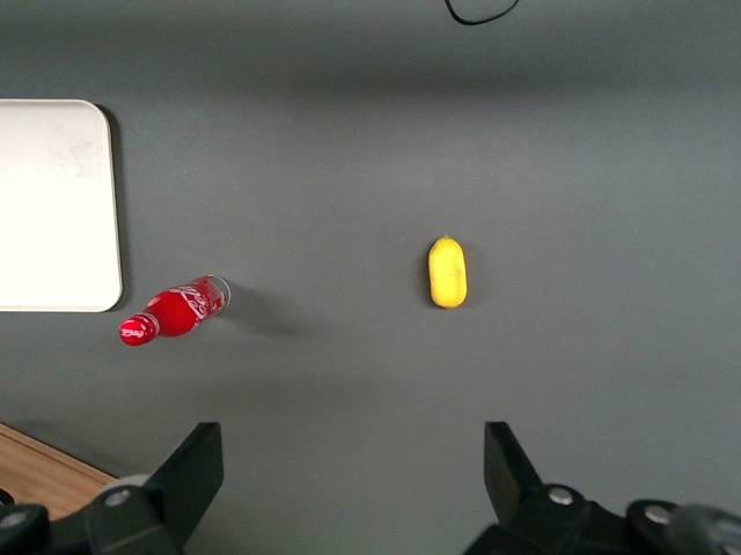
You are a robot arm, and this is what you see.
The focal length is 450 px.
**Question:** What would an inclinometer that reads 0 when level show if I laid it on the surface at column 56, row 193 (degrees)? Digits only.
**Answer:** 0

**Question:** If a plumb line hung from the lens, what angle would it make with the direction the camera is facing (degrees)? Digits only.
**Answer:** 8

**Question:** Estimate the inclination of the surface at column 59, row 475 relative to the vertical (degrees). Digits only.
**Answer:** 13

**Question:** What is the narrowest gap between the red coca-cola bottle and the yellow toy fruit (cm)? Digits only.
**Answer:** 25.4

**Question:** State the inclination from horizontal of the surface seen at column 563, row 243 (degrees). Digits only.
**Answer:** 0

